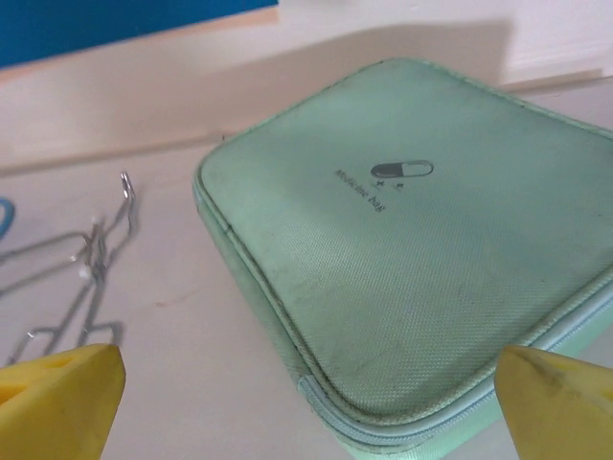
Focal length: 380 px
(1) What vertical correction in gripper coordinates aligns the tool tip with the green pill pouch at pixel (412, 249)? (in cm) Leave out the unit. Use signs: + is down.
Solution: 2.8
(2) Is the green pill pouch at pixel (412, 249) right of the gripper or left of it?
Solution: right
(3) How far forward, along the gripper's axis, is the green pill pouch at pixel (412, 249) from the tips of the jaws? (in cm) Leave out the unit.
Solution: 10.7
